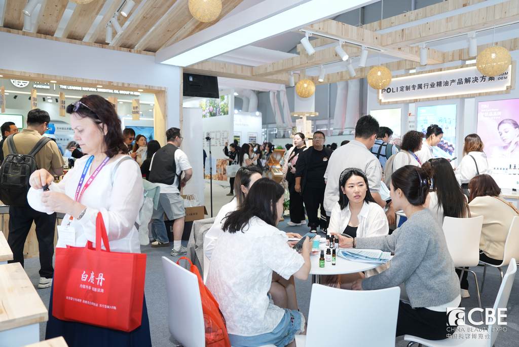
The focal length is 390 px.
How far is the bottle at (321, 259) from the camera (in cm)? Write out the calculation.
Edges: (322, 249), (322, 267)
Actual size ≈ 9.9 cm
Size in pixels = 267 - 249 = 18 px
Distance = focal length * actual size / size in pixels = 390 * 9.9 / 18 = 214.5 cm
